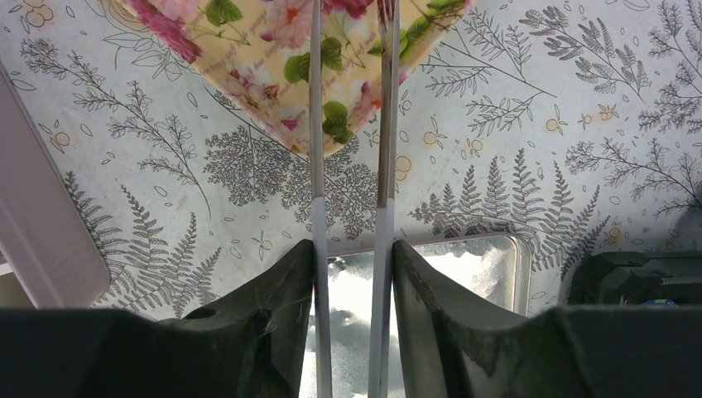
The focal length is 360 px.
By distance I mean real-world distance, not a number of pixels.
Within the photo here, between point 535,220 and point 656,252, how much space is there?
0.101m

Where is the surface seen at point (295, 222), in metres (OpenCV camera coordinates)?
(-0.039, 0.013, 0.237)

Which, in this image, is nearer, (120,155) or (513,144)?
(120,155)

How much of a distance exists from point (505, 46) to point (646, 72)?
0.109 metres

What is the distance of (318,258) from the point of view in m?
0.134

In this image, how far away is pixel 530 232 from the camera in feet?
0.871

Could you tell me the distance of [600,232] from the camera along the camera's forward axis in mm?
275

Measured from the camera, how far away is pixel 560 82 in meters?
0.239

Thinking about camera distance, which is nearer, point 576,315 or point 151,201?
point 576,315

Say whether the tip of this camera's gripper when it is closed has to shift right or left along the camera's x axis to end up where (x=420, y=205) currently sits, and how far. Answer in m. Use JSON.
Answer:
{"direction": "right", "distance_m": 0.046}

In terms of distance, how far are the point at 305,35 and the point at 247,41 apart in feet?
0.109

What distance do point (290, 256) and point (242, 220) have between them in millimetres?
122

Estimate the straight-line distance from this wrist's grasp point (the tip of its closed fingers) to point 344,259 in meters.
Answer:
0.101

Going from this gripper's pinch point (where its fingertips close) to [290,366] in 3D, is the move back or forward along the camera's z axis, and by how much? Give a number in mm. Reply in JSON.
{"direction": "back", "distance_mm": 55}

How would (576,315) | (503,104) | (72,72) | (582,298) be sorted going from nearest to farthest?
(576,315) < (72,72) < (503,104) < (582,298)

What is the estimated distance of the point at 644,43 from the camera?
241 mm

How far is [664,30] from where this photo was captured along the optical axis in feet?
0.789

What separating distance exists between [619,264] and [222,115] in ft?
0.920

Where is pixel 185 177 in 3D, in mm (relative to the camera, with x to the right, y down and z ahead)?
(-104, -15, 219)

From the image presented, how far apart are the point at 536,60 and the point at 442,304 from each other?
0.216 metres

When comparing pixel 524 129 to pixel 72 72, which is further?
pixel 524 129

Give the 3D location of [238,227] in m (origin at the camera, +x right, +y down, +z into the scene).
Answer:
(-0.075, 0.016, 0.232)

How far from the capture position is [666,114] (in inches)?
10.13

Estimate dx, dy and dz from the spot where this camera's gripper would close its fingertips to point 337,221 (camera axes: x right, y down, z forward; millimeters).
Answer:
(-11, -6, 92)

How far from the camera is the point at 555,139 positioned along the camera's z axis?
0.818 feet

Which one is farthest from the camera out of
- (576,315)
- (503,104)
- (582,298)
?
(582,298)

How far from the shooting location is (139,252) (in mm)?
227
